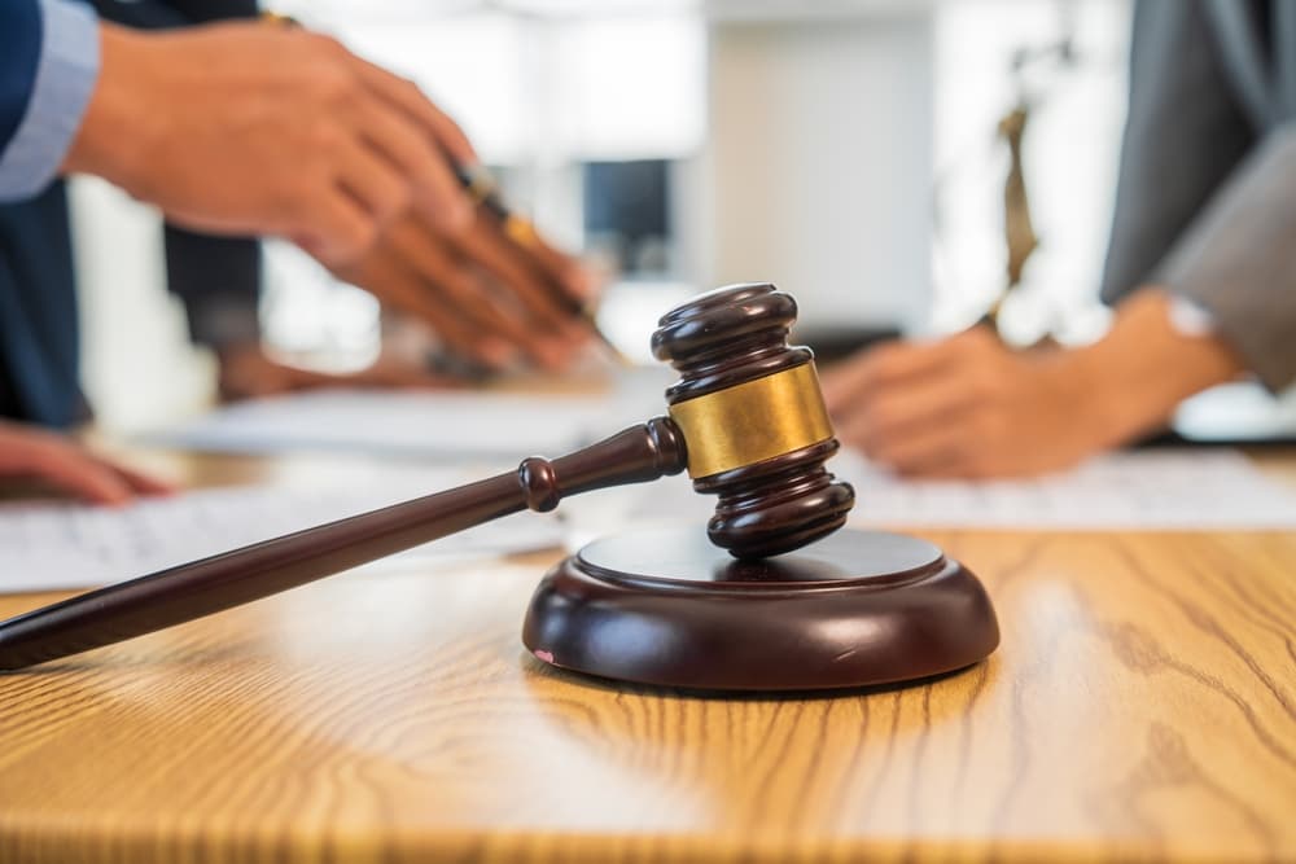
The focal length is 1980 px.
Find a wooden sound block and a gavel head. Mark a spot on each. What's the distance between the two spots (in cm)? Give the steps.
Wooden sound block: at (760, 613), depth ≈ 43.5 cm
Gavel head: at (753, 421), depth ≈ 45.0 cm
Gap across the image ≈ 4.2 cm
Depth gap = 45.0 - 43.5 = 1.5 cm
Distance = √(gap across the image² + depth gap²) = √(4.2² + 1.5²) = 4.5 cm
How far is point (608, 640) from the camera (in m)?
0.444
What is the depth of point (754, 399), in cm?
44.9
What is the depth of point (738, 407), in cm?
45.0
